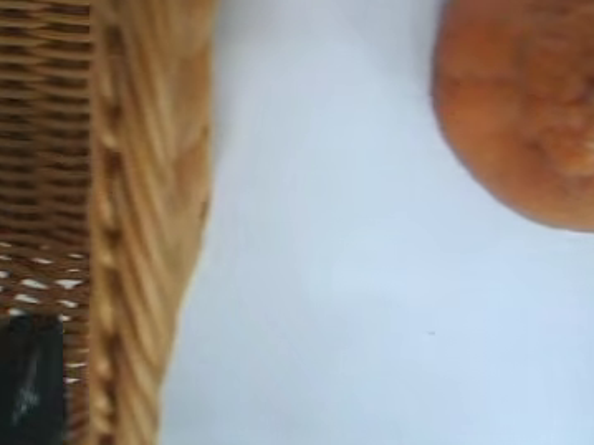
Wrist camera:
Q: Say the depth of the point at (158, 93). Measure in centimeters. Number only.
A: 15.4
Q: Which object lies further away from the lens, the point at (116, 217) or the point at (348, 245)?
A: point at (348, 245)
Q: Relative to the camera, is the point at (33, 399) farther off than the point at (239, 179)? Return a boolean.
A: false
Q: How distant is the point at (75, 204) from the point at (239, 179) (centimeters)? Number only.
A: 4.9
